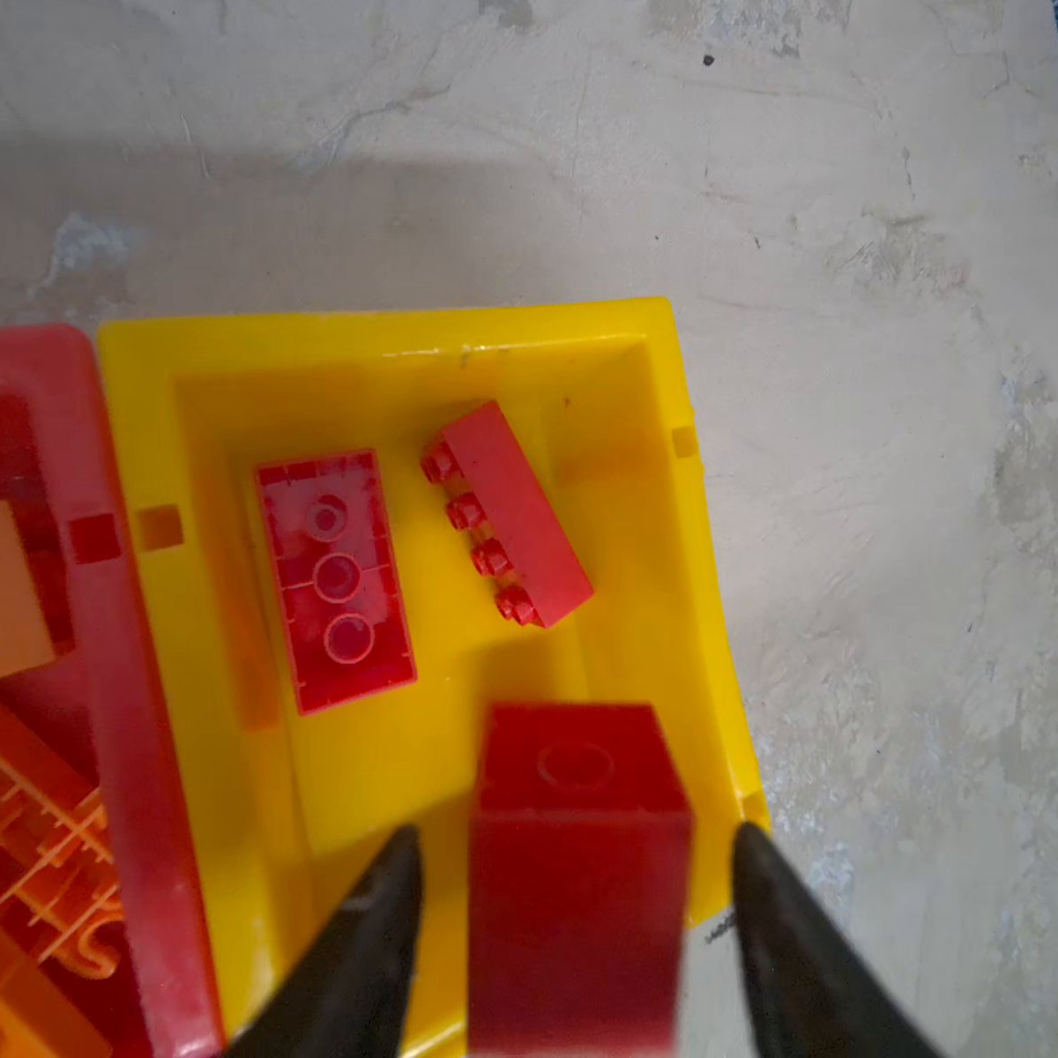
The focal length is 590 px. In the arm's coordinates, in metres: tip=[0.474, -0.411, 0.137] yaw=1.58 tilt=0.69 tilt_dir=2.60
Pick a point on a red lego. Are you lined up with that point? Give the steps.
Red lego: pixel (476, 460)
Where the gripper would land, going straight down: (437, 714)
Offset right in the image ≈ 0.003 m
Offset up in the image ≈ 0.072 m
Image right, in the arm's axes = (cos(yaw), sin(yaw)) = (cos(1.58), sin(1.58)) = (-0.009, 1.000)
Image up, in the arm's axes = (-sin(yaw), cos(yaw)) = (-1.000, -0.009)
Move = offset right × image right + offset up × image up = 0.003 × (-0.009, 1.000) + 0.072 × (-1.000, -0.009) = (-0.072, 0.002) m
Target = tip + move = (0.474, -0.411) + (-0.072, 0.002) = (0.402, -0.409) m
Distance to move = √((-0.072)² + 0.002²) = 0.072 m
Lined up (within 0.02 m)? 0.072 ≥ 0.02, so no
